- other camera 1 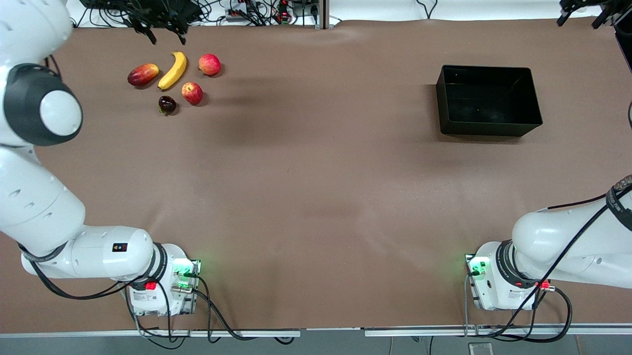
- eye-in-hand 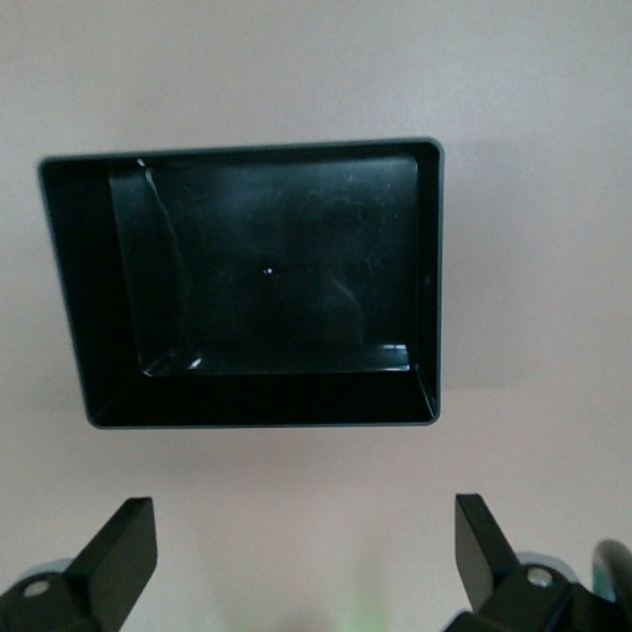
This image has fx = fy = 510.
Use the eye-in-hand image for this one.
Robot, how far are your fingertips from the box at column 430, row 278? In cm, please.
31.3 centimeters.
